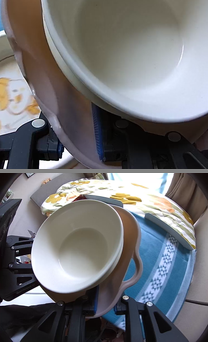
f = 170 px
Less than 7 cm from the camera: is that where the point at (x=106, y=125) is? (Y/N) -> N
Could you tell me how far apart the point at (x=42, y=84) and the point at (x=45, y=136) really are? Reply in plain English. -> That's roughly 2.7 cm.
The point at (x=45, y=136) is it farther from camera than the point at (x=150, y=16)? (Y/N) -> N
